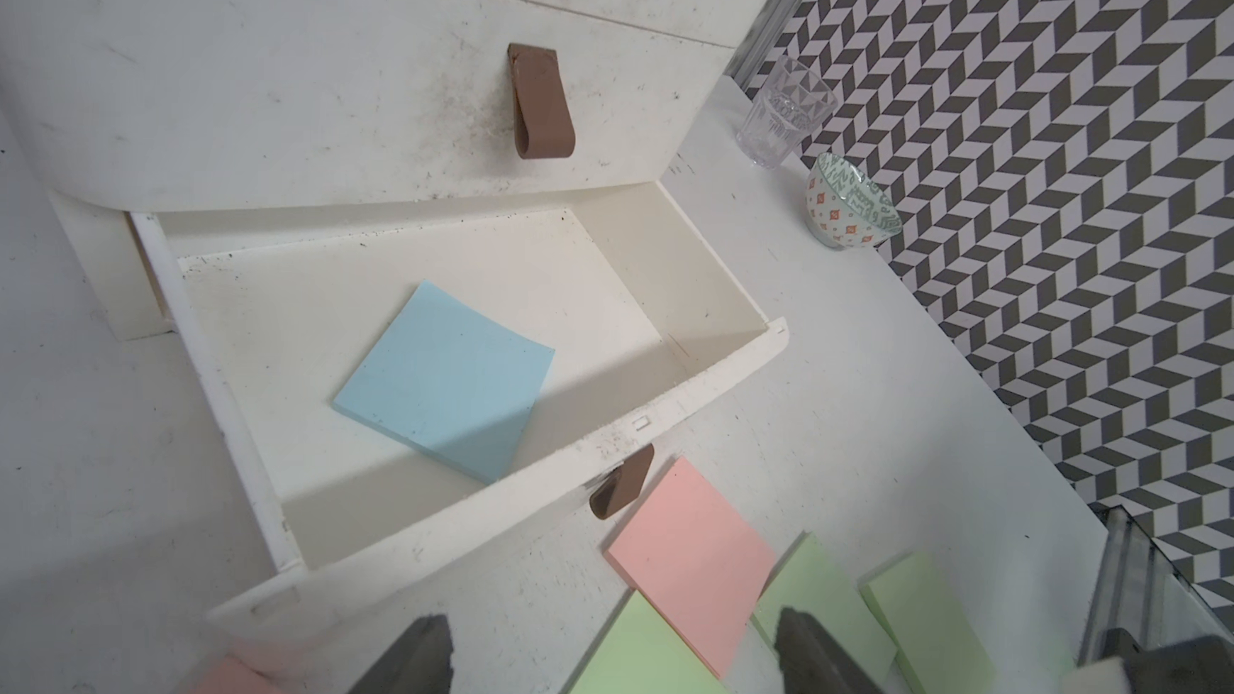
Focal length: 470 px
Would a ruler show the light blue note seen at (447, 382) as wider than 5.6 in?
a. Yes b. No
b

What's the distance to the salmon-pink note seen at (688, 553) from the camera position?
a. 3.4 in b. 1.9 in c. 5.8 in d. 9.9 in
d

